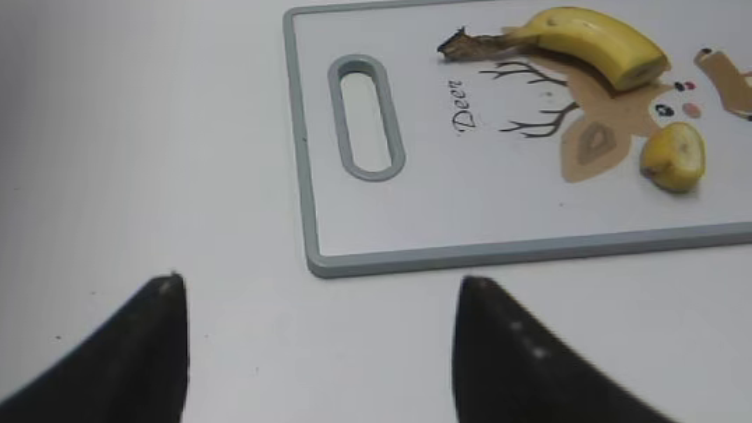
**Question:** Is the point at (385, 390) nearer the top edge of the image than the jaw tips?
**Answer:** No.

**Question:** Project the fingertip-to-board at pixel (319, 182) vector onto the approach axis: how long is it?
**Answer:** About 279 mm.

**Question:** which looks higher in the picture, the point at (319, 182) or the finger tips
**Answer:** The point at (319, 182).

